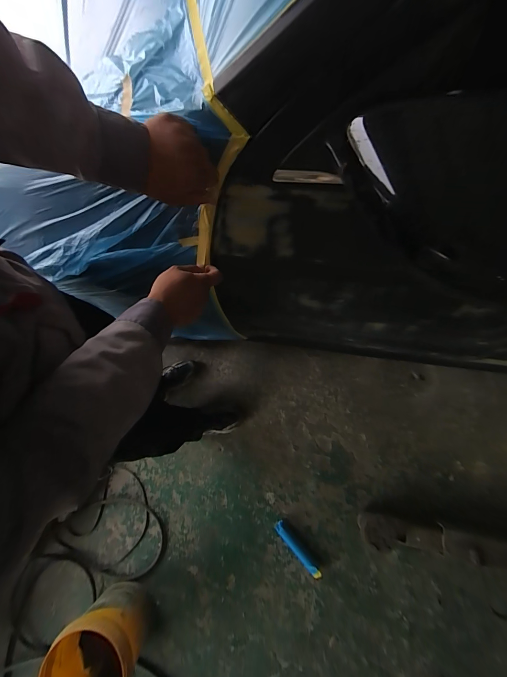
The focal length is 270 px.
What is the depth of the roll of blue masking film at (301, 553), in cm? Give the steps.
Endpoints: (276, 521), (320, 578)
Real size ~ 27.4 cm
Size in the image = sqrt((320 - 276)**2 + (578 - 521)**2) = 72 px
Distance from the camera = focal length * real size / size in the image = 270 * 27.4 / 72 = 102.8 cm
